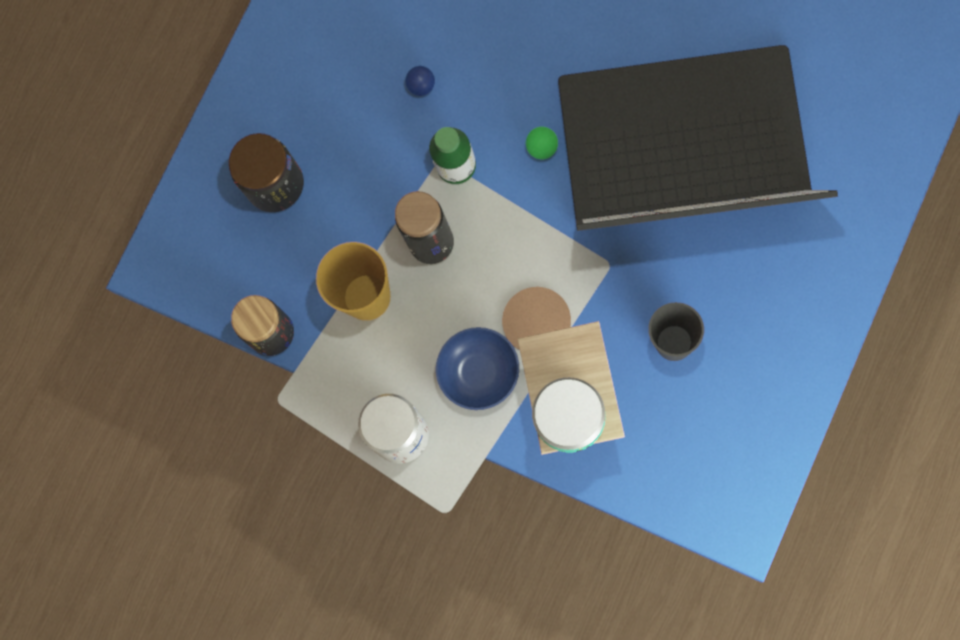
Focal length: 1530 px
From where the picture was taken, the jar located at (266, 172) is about 1.95 m away.
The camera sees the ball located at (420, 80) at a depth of 2.02 m.
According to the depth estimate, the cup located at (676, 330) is 1.96 m from the camera.
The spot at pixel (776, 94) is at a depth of 2.00 m.
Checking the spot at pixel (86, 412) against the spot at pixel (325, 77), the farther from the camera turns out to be the spot at pixel (86, 412).
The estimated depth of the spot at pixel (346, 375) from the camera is 1.99 m.
